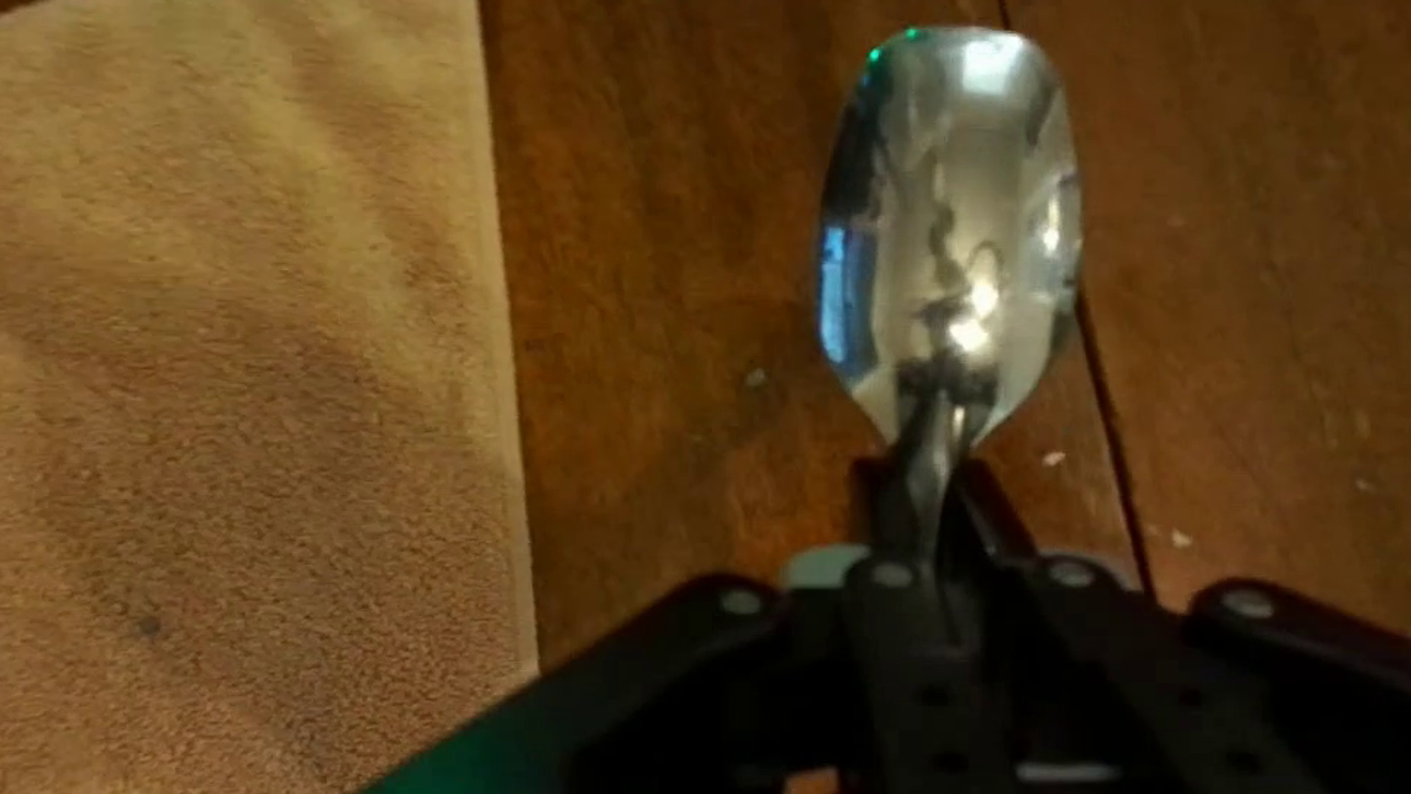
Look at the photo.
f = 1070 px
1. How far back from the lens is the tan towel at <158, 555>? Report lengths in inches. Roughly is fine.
around 13 inches
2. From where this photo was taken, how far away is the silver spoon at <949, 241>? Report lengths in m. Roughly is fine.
around 0.15 meters
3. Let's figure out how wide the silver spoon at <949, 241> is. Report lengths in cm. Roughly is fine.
around 4 centimeters
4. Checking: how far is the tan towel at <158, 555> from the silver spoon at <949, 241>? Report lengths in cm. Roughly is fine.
around 28 centimeters
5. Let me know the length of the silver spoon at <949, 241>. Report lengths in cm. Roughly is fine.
around 7 centimeters
